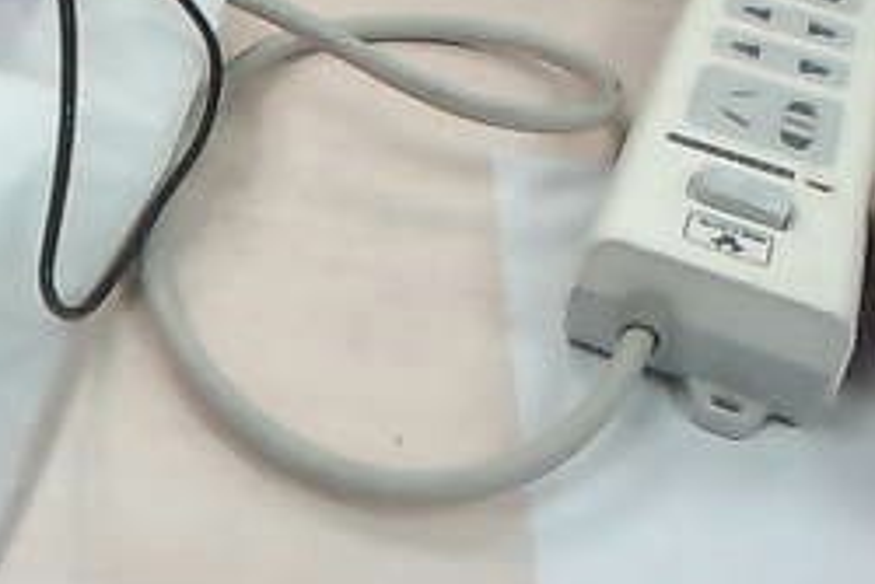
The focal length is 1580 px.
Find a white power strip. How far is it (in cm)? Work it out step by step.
Pixel: (733, 229)
Endpoints: (627, 144), (867, 209)
Span in pixels = √((867 - 627)² + (209 - 144)²) = 249 px
Physical span ≈ 5.4 cm
Distance from the camera = focal length × physical span / span in pixels = 1580 × 5.4 / 249 = 34.3 cm
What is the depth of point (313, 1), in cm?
48.2
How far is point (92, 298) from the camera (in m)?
0.335
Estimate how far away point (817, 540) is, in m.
0.316
